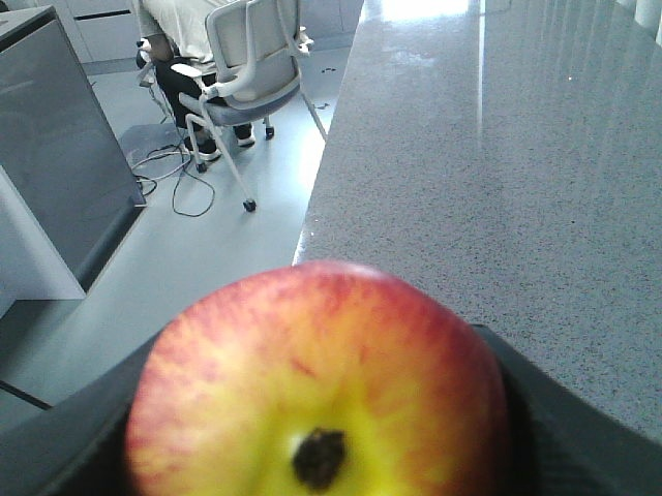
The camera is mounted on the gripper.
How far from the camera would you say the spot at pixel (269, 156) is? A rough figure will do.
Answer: approx. 2.7 metres
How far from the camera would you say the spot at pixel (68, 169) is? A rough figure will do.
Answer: approx. 2.0 metres
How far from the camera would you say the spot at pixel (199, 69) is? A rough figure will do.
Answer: approx. 2.1 metres
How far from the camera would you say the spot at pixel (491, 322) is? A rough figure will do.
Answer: approx. 0.6 metres
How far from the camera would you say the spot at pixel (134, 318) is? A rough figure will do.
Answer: approx. 1.9 metres
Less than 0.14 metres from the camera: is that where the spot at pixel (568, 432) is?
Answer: yes
